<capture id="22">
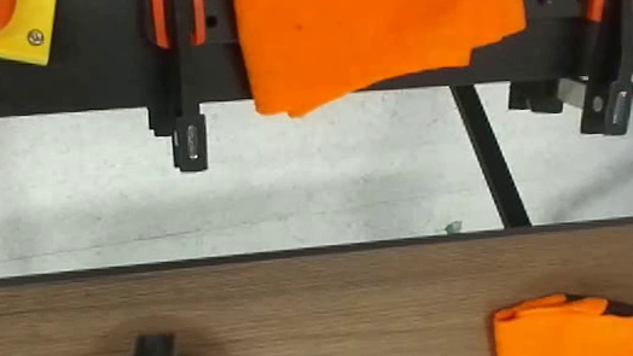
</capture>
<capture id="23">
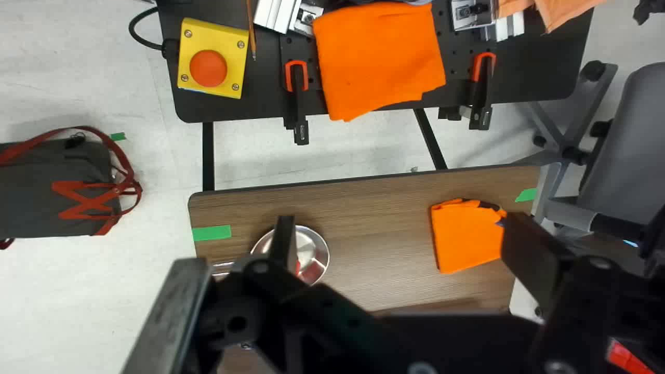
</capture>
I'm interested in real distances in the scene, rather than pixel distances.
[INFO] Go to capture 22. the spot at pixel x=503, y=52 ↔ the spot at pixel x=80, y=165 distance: 85 cm
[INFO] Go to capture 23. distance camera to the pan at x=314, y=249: 68 cm
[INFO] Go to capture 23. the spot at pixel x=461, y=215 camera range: 70 cm
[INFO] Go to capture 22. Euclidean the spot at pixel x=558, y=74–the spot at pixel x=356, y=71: 15 cm
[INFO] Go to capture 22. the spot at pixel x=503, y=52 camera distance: 59 cm
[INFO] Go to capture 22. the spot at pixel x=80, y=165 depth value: 129 cm
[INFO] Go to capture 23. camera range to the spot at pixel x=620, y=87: 147 cm
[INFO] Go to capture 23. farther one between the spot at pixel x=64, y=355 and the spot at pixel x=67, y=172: The spot at pixel x=64, y=355
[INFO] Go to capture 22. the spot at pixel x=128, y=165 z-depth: 131 cm
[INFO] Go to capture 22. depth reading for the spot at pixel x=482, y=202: 148 cm
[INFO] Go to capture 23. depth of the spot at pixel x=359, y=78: 51 cm
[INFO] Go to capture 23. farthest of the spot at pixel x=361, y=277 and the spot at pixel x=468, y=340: The spot at pixel x=361, y=277
